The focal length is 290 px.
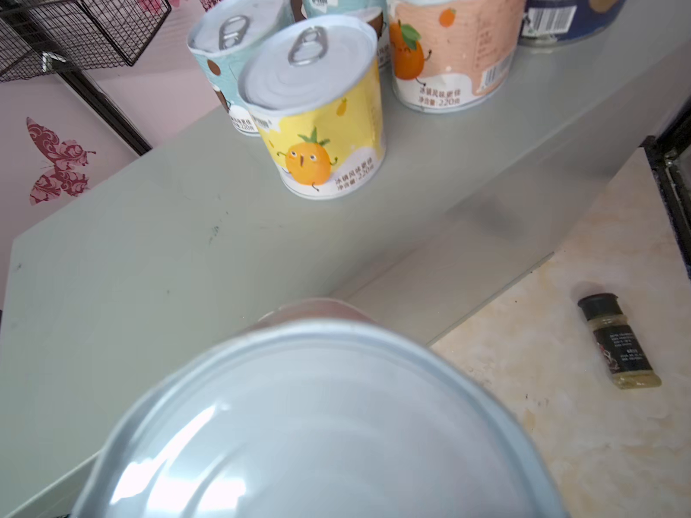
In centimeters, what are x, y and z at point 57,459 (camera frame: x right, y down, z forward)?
(-14.9, 9.8, 14.0)

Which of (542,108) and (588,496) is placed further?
(588,496)

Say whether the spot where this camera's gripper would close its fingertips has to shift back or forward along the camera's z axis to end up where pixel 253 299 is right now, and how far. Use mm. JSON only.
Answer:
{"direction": "forward", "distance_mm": 64}

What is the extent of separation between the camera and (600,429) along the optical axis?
0.395 meters

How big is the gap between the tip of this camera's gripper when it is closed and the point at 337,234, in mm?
94

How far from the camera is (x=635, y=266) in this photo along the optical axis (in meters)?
0.467

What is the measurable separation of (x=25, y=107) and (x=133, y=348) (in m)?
0.769

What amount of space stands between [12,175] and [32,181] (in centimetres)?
3.4

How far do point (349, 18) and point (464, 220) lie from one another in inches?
4.93

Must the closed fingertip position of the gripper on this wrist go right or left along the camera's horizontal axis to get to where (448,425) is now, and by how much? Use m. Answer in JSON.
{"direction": "right", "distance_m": 0.031}

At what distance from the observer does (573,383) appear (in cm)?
41.9

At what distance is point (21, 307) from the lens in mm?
191

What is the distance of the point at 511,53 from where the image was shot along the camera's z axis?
178 mm

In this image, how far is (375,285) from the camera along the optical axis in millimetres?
180

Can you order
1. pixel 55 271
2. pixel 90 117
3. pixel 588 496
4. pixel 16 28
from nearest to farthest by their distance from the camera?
pixel 55 271 → pixel 588 496 → pixel 16 28 → pixel 90 117

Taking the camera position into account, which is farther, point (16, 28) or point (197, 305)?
point (16, 28)

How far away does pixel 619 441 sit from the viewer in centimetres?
38.8

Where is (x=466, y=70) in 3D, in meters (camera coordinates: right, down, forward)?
(0.068, -0.101, 0.168)

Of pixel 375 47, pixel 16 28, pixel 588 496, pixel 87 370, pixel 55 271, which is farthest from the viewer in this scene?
pixel 16 28

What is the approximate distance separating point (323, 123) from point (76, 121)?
86.4 cm

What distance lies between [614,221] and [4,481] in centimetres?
71.7

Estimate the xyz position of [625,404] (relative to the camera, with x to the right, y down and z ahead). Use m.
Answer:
(0.339, 0.166, 0.402)

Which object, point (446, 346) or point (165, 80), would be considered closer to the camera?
point (446, 346)

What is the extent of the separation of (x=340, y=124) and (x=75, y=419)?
204mm

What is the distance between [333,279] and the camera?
156 mm

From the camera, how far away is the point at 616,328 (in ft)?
1.326

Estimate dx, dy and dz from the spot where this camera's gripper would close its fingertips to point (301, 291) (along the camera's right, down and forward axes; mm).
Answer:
(-14, -30, 60)
